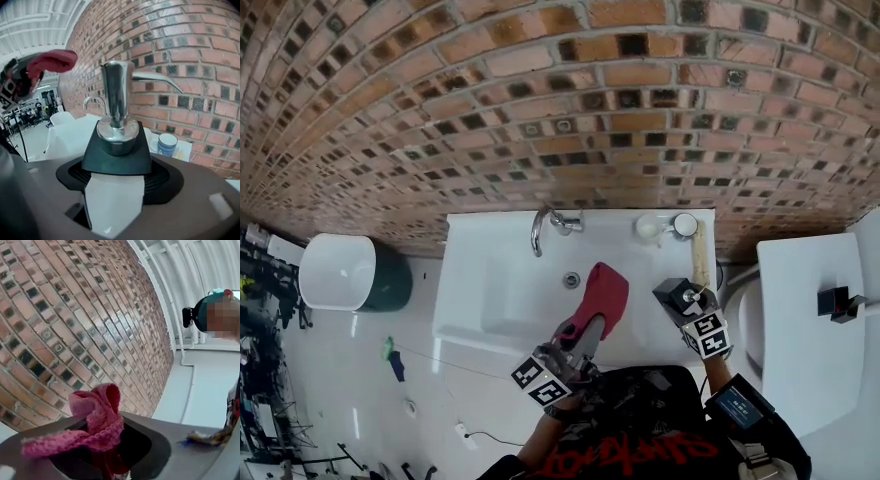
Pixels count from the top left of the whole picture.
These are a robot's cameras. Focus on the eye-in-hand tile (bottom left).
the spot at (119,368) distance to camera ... 62.3cm
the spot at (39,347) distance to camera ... 29.7cm
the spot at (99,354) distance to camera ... 50.6cm
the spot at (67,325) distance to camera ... 37.6cm
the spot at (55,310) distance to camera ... 33.1cm
